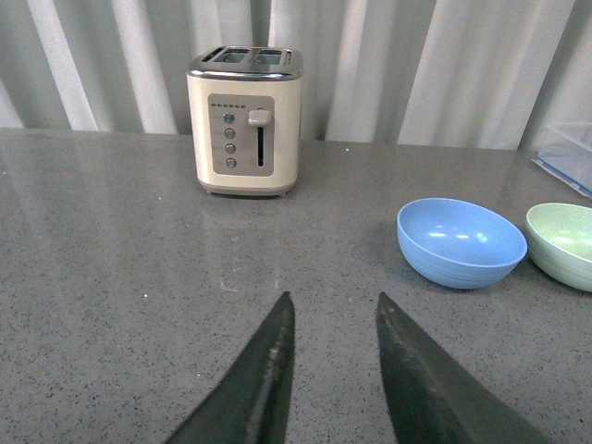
Estimate the real-world distance between the spot at pixel x=508, y=306 and the spot at pixel x=191, y=200. Answer in millimetres. A rough figure will do. 424 mm
When you look at this picture and think about how far things are from the camera, which would you say is nearer, the spot at pixel x=508, y=306 or the spot at pixel x=542, y=59? The spot at pixel x=508, y=306 is in front.
What's the camera depth reading for the spot at pixel x=405, y=169 (millimetres)? A rough figure will do. Approximately 675 mm.
Report the point-to-point distance between the spot at pixel x=405, y=169 and the spot at pixel x=405, y=151. Answer in millimetres. A rough figure will do. Somewhere around 102 mm.
distance from camera to the spot at pixel x=113, y=215 (millimetres)? A rough figure will do. Close to 500 mm.
